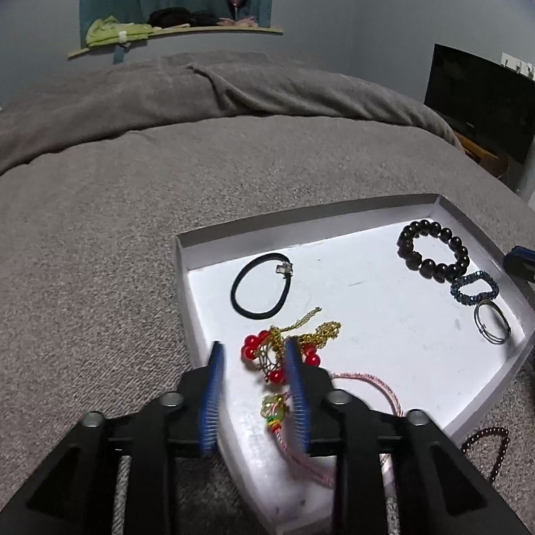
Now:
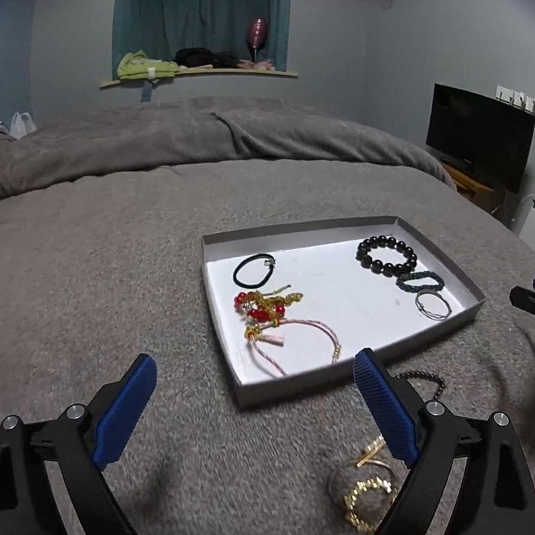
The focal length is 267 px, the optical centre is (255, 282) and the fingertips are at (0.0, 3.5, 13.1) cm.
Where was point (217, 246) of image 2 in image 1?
[203, 247]
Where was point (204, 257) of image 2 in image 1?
[183, 266]
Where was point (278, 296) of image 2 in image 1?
[306, 334]
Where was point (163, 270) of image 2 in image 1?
[125, 288]
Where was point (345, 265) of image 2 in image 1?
[387, 266]
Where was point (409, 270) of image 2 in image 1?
[463, 272]
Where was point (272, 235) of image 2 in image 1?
[282, 226]
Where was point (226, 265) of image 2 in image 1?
[219, 277]
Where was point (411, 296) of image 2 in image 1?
[469, 310]
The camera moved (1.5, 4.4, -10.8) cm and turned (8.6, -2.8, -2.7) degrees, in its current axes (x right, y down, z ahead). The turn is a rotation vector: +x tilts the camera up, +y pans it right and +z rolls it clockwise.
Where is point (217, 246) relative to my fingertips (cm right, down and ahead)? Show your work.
In image 1: (203, 247)
Lens distortion: small
Corrected for the turn = (203, 247) rotated by (-8.6, 2.8, 2.7) degrees = (218, 285)
Disparity in y = 285 - 246 = 39 px
Pixels from centre = 285 - 282 = 3 px
Depth = (focal length × move down - pixels from centre × move ahead) / disparity = (267 × 4.4 - 3 × (-10.8)) / 39 = (1174.8 - (-32.4)) / 39 = 1207.2 / 39 = 31.0 cm
Right of the camera = (x - centre x) × depth / focal length = (217 - 255) × 31.0 / 267 = -4.4 cm
Down from the camera = (y - centre y) × depth / focal length = (246 - 282) × 31.0 / 267 = -4.2 cm
Offset = (right, down, depth) - fingertips = (-4.4, -4.2, 31.0) - (0.0, 3.5, 13.1) = (-4.4, -7.7, 17.9) cm
If I closed now, would that point be between the fingertips? no
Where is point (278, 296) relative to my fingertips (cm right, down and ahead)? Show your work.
In image 1: (306, 334)
Lens distortion: small
Corrected for the turn = (306, 334) rotated by (-8.6, 2.8, 2.7) degrees = (319, 381)
Disparity in y = 381 - 296 = 85 px
Pixels from centre = 381 - 282 = 99 px
Depth = (focal length × move down - pixels from centre × move ahead) / disparity = (267 × 4.4 - 99 × (-10.8)) / 85 = (1174.8 - (-1069.2)) / 85 = 2244 / 85 = 26.4 cm
Right of the camera = (x - centre x) × depth / focal length = (278 - 255) × 26.4 / 267 = 2.3 cm
Down from the camera = (y - centre y) × depth / focal length = (296 - 282) × 26.4 / 267 = 1.4 cm
Offset = (right, down, depth) - fingertips = (2.3, 1.4, 26.4) - (0.0, 3.5, 13.1) = (2.3, -2.1, 13.3) cm
If I closed now, would that point be between the fingertips? no
